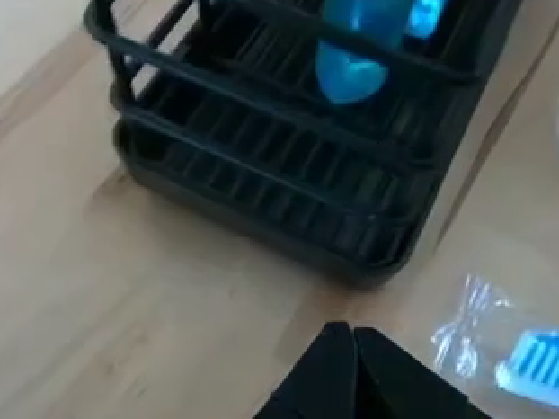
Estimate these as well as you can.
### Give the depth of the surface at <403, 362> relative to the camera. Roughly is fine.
~86 millimeters

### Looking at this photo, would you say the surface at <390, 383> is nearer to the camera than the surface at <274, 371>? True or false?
True

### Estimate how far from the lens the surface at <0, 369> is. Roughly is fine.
~187 millimeters

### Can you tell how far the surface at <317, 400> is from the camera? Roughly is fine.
~73 millimeters

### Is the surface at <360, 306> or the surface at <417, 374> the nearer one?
The surface at <417, 374>

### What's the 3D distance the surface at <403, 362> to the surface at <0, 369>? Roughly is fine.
~151 millimeters

